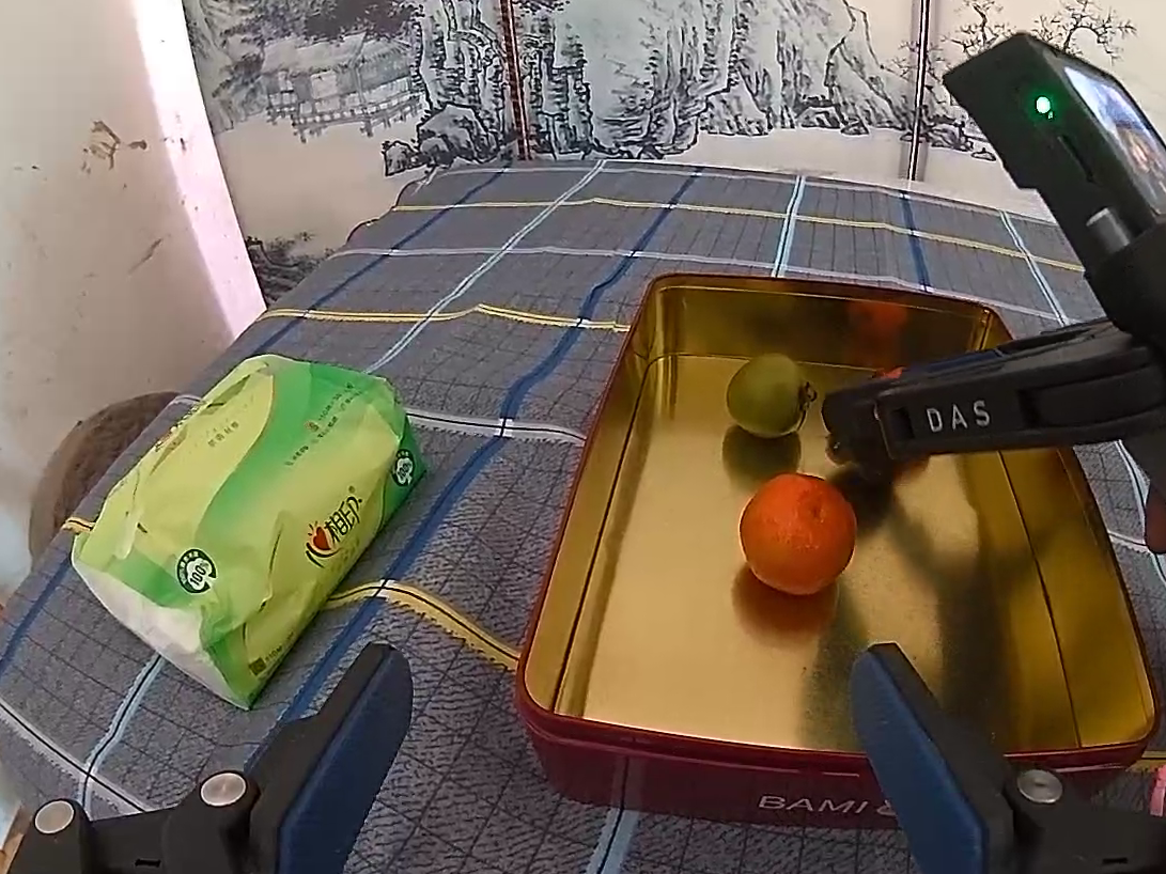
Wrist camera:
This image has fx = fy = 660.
1. If the green tissue pack rolls and bumps the green fruit at (767, 393), does the green fruit at (767, 393) get pushed left or right as the camera sees it?
1: right
2: left
1
2. If the picture were reflected across its vertical centre line, is the green tissue pack then to the right or left of the green fruit at (767, 393)?
1: right
2: left
1
3. Suppose the right arm holds the green fruit at (767, 393) and the left arm holds the green tissue pack, each across its width. Which arm has its fingers closer together, left arm or right arm?
1: left arm
2: right arm
2
4. Should I tell someone to clear more table space for the green tissue pack than for the green fruit at (767, 393)?
1: no
2: yes
2
